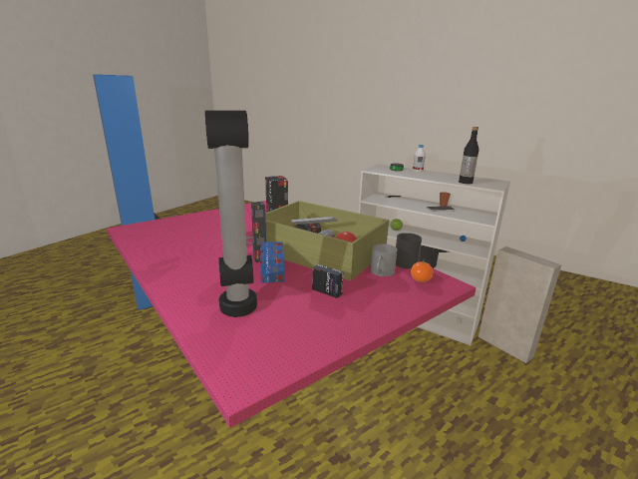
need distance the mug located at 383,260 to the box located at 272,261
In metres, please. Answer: 0.3
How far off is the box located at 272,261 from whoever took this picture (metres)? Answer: 1.1
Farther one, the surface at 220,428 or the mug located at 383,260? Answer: surface at 220,428
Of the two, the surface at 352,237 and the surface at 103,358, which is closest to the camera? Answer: surface at 352,237
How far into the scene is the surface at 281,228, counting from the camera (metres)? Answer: 1.2
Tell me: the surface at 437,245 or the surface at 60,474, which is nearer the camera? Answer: surface at 60,474
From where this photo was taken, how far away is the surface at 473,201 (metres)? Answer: 2.3
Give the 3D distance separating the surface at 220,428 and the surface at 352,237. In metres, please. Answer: 1.1
